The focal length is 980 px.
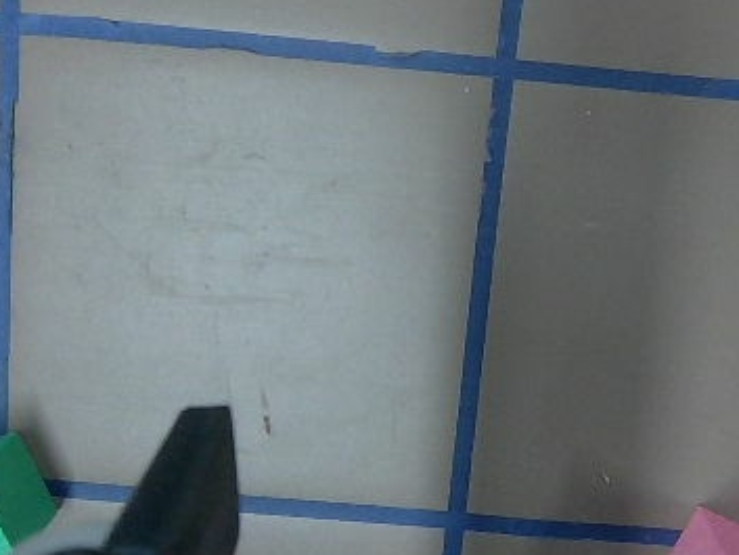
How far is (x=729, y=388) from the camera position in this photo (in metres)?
0.494

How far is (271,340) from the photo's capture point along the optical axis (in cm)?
50.1

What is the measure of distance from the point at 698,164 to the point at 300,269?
202 mm

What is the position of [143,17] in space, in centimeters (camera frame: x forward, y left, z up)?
(46.4, 10.7, 12.3)

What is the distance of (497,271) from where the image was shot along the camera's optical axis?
1.591 feet

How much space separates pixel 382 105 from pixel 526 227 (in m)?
0.093

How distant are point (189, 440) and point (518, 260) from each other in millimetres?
362

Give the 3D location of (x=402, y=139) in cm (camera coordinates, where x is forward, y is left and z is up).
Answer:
(47.1, -1.6, 6.7)

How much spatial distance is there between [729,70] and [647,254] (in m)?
0.098

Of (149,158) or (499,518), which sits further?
(499,518)

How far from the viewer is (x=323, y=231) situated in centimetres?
48.5

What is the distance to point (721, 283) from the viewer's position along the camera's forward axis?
0.480m

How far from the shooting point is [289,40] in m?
0.462

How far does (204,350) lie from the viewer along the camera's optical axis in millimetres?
504

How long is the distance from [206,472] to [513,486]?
40.0 centimetres

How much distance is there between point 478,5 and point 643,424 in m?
0.228

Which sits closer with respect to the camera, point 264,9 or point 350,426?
point 264,9

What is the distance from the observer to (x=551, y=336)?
19.36 inches

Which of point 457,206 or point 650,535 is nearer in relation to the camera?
point 457,206

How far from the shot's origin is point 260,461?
0.517 metres

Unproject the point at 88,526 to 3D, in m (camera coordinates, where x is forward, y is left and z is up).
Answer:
(0.526, 0.142, -0.126)
